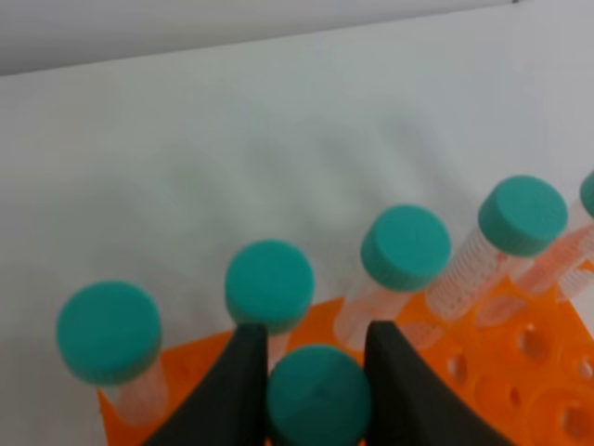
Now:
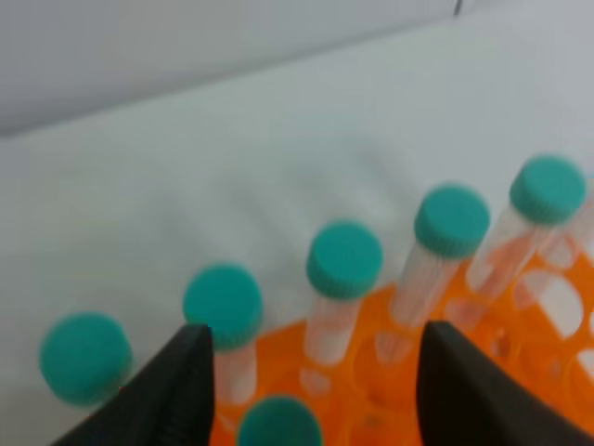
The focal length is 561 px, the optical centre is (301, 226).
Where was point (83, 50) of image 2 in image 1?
out of view
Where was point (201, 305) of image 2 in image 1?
[252, 281]
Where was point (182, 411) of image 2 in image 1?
on the gripper
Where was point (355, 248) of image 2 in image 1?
[421, 236]
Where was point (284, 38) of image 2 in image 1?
out of view
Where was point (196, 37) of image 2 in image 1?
out of view
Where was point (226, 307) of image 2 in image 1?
[279, 286]
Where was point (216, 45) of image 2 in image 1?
out of view
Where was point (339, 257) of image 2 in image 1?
[403, 244]
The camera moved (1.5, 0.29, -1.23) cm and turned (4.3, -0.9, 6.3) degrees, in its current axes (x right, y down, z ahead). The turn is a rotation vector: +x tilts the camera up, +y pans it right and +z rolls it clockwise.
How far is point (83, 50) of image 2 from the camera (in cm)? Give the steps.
In image 1: out of view, so can't triangulate
Estimated depth ≈ 26.7 cm
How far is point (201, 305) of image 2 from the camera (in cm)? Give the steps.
In image 1: (252, 281)
Lens distortion: small
Without the rotation = (252, 281) rotated by (-4.3, 0.9, -6.3) degrees = (269, 328)
Disparity in x = 269 - 201 = 68 px
Pixels from centre = 269 - 301 = -32 px
Depth = (focal length × move right - pixels from centre × move ahead) / disparity = (561 × 1.5 - (-32) × (-1.23)) / 68 = (841.5 - 39.36) / 68 = 802.14 / 68 = 11.8 cm
